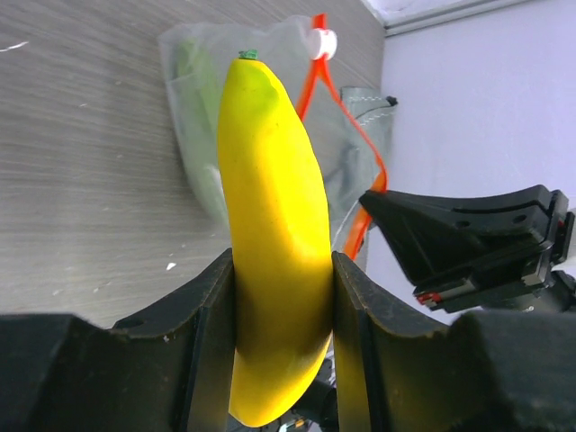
* **lens-to-red-orange zipper distance:** 0.29 m
* **farthest of the zip-top bag and the yellow toy banana:** The zip-top bag
* **the yellow toy banana actual length:** 0.12 m
* **the yellow toy banana span across:** 0.03 m
